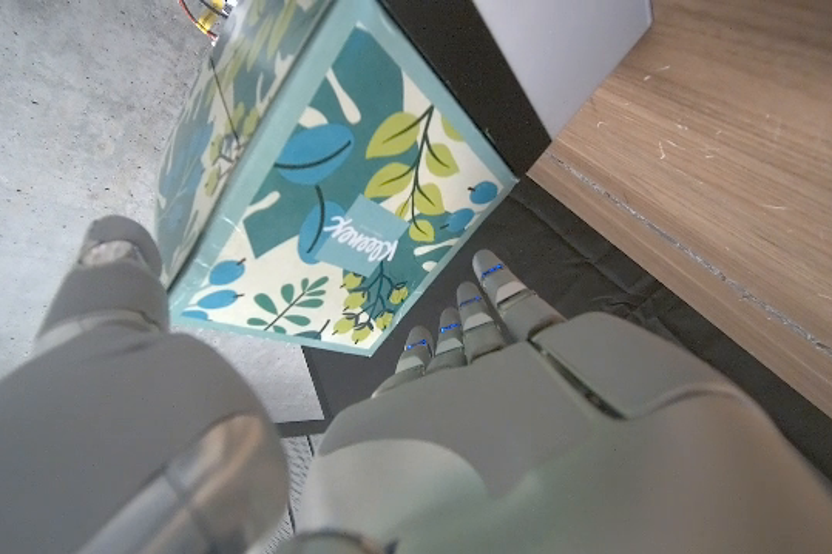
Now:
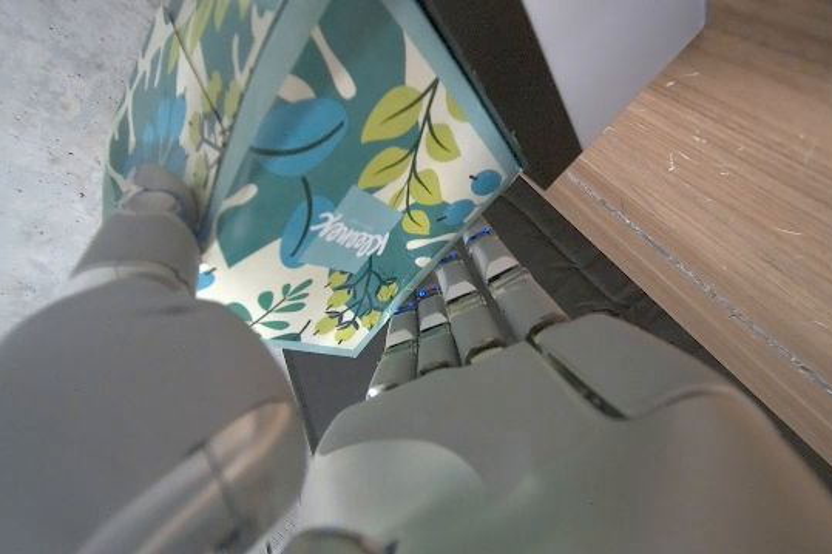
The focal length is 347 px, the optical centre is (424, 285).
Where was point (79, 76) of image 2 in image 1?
[113, 118]
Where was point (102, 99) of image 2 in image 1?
[133, 137]
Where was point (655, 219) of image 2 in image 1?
[657, 207]
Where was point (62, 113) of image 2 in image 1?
[99, 153]
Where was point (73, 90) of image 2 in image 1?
[108, 131]
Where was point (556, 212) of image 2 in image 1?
[565, 208]
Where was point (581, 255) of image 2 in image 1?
[593, 250]
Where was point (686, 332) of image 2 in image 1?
[706, 320]
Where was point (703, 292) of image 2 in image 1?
[713, 276]
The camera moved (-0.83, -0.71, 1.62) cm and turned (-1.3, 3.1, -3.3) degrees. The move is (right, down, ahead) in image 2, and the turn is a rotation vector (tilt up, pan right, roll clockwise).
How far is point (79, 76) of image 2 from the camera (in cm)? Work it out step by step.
Same point in image 1: (113, 118)
Lens distortion: small, but non-square pixels can throw off triangulation
Depth by eye ≈ 67.1 cm
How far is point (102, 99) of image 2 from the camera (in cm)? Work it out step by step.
Same point in image 1: (133, 137)
Lens distortion: small, but non-square pixels can throw off triangulation
Depth by eye ≈ 71.0 cm
